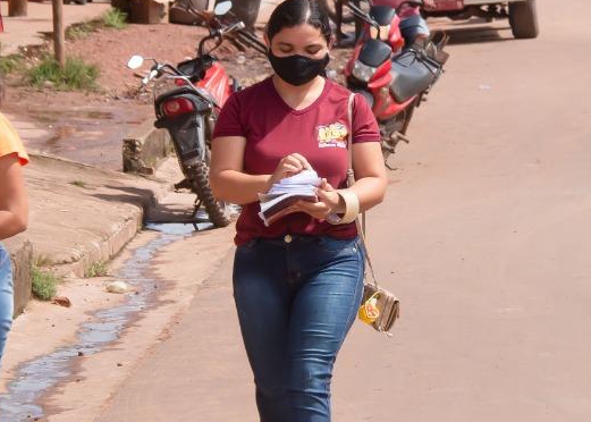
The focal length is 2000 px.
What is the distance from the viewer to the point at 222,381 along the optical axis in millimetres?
8363

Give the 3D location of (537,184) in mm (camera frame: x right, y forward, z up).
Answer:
(1616, 13353, 178)

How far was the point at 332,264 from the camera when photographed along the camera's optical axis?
5.96m

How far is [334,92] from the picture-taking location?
6.04m

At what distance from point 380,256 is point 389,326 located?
15.9 feet

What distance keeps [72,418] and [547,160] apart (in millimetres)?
6854

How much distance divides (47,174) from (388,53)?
2.41m

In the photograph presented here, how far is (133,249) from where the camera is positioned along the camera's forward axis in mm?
12246

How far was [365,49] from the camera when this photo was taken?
12621 mm

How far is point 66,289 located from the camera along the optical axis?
1077 centimetres

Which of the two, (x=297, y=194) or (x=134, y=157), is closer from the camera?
(x=297, y=194)

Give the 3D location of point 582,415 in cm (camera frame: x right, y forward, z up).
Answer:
(107, 741, -76)

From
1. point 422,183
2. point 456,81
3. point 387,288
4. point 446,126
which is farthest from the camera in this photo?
point 456,81

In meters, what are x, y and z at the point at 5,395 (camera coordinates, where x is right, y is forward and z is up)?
(-1.23, 8.65, -0.78)

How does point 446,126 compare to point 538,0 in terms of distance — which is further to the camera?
point 538,0

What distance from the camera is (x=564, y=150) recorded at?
14793mm

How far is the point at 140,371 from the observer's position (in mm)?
8711

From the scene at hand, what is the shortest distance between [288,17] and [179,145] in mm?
6479

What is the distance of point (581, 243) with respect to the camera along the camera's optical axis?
11189mm

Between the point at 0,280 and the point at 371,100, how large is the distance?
310 inches

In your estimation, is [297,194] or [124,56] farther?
[124,56]

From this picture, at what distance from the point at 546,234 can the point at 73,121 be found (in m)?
5.49

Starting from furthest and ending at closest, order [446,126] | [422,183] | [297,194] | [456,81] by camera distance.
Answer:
[456,81] → [446,126] → [422,183] → [297,194]
